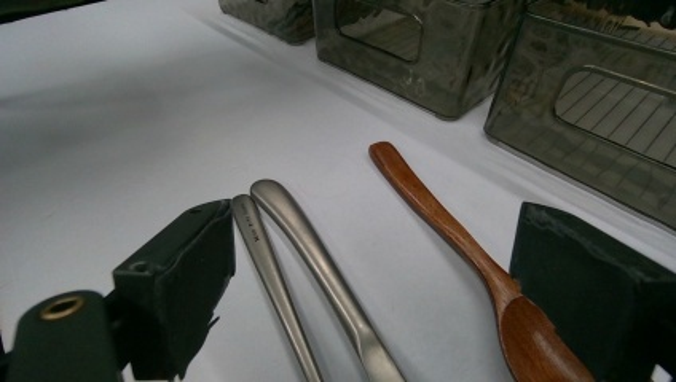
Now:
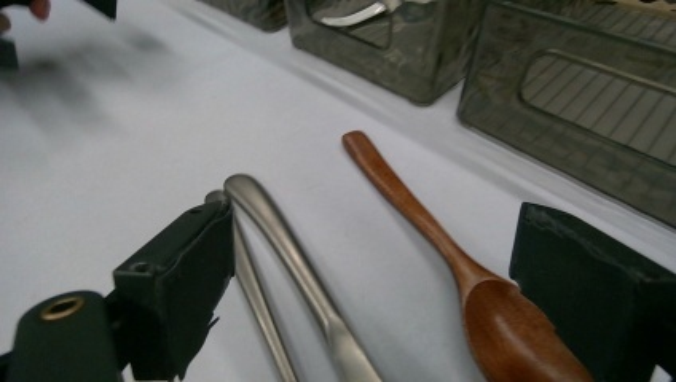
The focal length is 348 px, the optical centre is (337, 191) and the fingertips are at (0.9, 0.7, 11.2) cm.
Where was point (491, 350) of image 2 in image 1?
[530, 369]
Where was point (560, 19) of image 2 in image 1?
[597, 34]
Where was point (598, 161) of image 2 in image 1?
[633, 179]
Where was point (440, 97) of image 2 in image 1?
[467, 112]
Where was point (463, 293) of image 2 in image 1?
[498, 308]
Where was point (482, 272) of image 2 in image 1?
[517, 287]
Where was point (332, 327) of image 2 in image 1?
[362, 337]
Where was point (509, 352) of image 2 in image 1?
[549, 372]
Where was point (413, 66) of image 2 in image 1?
[441, 81]
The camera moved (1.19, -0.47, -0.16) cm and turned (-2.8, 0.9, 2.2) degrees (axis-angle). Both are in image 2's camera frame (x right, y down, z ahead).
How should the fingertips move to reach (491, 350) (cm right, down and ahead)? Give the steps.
In image 1: (530, 369)
Lens distortion: small
Without the rotation = (530, 369) rotated by (2.8, -0.9, -2.2) degrees = (525, 340)
Disparity in x = 525 - 491 = 34 px
Pixels from centre = 525 - 337 = 188 px
Depth = (focal length * move right - pixels from centre * move ahead) / disparity = (348 * 1.19 - 188 * (-0.16)) / 34 = (414.12 - (-30.08)) / 34 = 444.2 / 34 = 13.1 cm
Right of the camera = (x - centre x) * depth / focal length = (491 - 337) * 13.1 / 348 = 5.8 cm
Down from the camera = (y - centre y) * depth / focal length = (350 - 191) * 13.1 / 348 = 6.0 cm
Offset = (right, down, depth) - fingertips = (5.8, 6.0, 13.1) - (0.9, 0.7, 11.2) = (4.9, 5.3, 1.9) cm
Between the fingers? no
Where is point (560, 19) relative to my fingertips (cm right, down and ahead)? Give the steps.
In image 1: (597, 34)
Lens distortion: small
Without the rotation = (597, 34) rotated by (2.8, -0.9, -2.2) degrees = (588, 5)
Disparity in x = 588 - 560 = 28 px
Pixels from centre = 588 - 337 = 251 px
Depth = (focal length * move right - pixels from centre * move ahead) / disparity = (348 * 1.19 - 251 * (-0.16)) / 28 = (414.12 - (-40.16)) / 28 = 454.28 / 28 = 16.2 cm
Right of the camera ~ 10.5 cm
Down from the camera ~ -8.1 cm
Offset = (right, down, depth) - fingertips = (10.5, -8.1, 16.2) - (0.9, 0.7, 11.2) = (9.6, -8.8, 5.0) cm
Between the fingers? no
